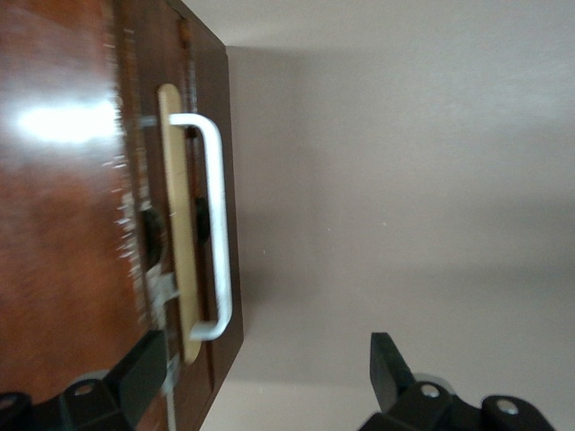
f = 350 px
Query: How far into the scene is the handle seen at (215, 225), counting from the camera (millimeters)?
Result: 255 mm.
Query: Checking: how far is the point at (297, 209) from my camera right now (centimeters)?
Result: 40.5 cm.
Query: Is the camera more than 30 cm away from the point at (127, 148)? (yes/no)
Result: No.
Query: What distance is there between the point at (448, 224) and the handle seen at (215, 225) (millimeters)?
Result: 266 mm.
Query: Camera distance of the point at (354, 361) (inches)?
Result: 16.8 in.
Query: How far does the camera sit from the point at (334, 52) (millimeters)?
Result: 373 mm.
